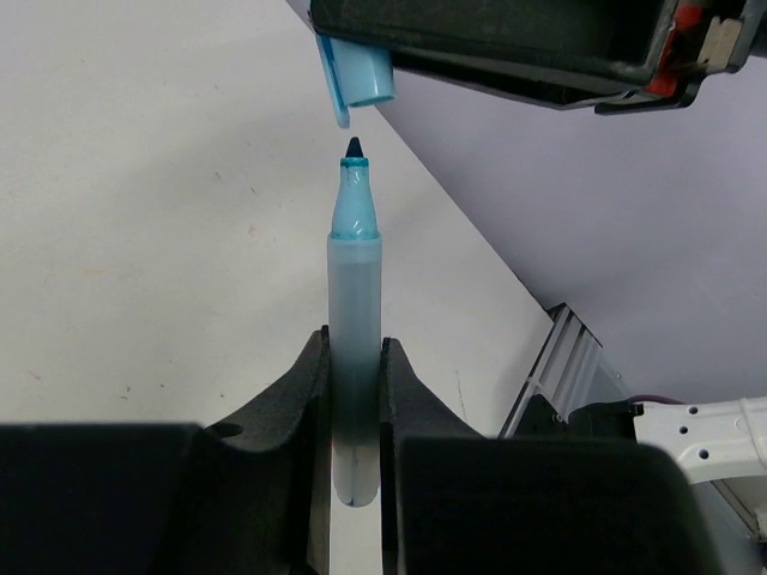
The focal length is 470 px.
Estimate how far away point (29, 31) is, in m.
0.41
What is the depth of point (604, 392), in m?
0.68
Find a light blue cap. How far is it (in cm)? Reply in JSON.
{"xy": [357, 71], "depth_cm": 12.2}
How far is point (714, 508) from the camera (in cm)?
71.9
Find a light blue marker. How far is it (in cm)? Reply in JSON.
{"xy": [355, 238], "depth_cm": 11.7}
